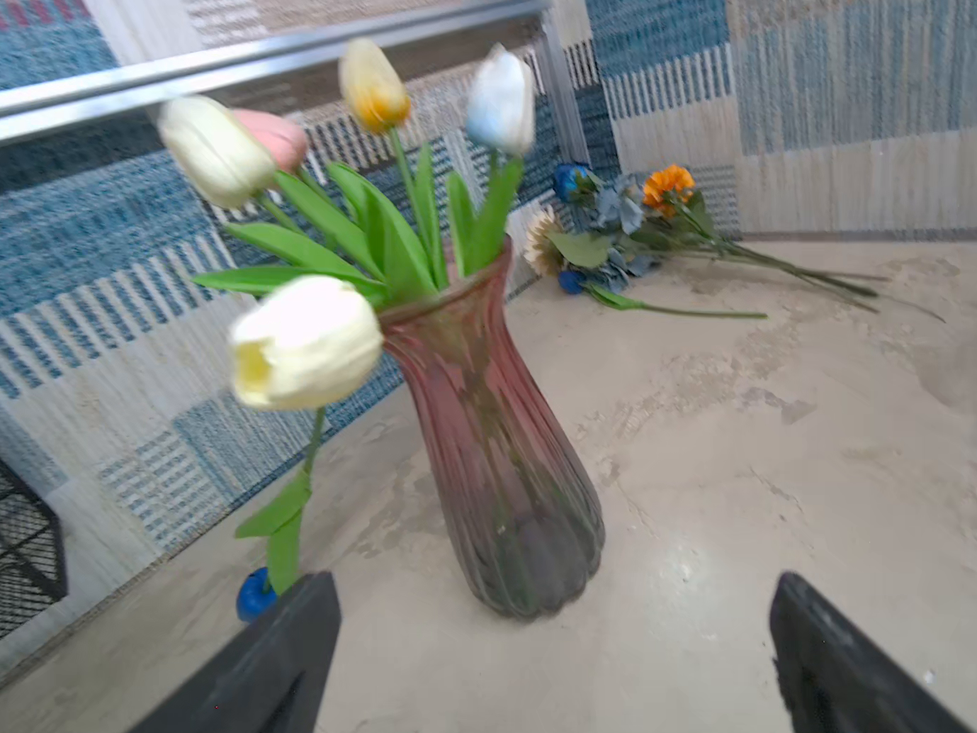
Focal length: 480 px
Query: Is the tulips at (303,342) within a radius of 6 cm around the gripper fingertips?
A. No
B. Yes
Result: A. No
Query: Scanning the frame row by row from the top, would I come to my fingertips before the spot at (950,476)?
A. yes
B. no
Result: B. no
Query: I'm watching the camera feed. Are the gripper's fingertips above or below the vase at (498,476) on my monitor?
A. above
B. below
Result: B. below
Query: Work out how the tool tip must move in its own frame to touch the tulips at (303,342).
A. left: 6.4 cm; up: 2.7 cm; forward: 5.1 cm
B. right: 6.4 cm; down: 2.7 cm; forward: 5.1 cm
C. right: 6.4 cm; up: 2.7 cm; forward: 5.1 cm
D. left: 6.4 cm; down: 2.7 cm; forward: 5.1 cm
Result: A. left: 6.4 cm; up: 2.7 cm; forward: 5.1 cm
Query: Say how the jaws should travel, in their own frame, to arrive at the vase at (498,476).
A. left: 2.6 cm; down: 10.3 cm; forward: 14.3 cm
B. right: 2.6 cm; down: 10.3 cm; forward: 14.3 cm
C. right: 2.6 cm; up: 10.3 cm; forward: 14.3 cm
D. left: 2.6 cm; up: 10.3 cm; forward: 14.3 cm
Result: A. left: 2.6 cm; down: 10.3 cm; forward: 14.3 cm
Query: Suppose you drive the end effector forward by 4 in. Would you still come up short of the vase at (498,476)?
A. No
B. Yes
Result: B. Yes
